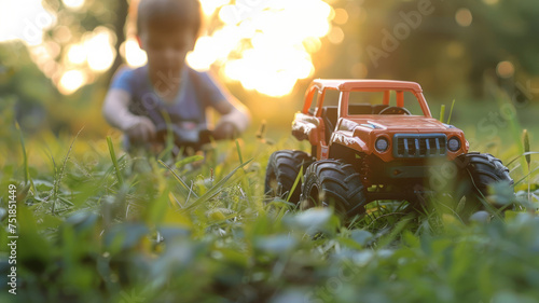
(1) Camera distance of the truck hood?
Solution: 0.794 m
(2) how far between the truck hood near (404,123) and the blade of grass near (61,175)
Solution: 0.360 m
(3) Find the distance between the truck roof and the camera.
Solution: 0.837 m
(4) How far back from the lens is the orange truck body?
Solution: 0.774 m
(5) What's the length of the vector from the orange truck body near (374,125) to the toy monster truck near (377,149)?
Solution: 0.036 m
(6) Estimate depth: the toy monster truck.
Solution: 0.747 m
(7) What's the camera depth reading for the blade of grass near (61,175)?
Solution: 0.735 m
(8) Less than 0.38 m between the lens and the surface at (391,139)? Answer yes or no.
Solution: no
